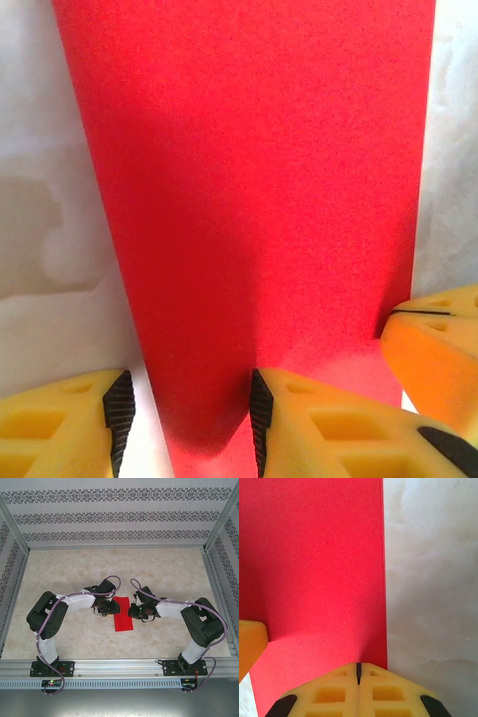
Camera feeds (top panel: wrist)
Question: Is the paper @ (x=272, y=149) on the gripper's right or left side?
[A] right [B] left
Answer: [A]

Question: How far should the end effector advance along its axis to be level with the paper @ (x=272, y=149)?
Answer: 18 millimeters

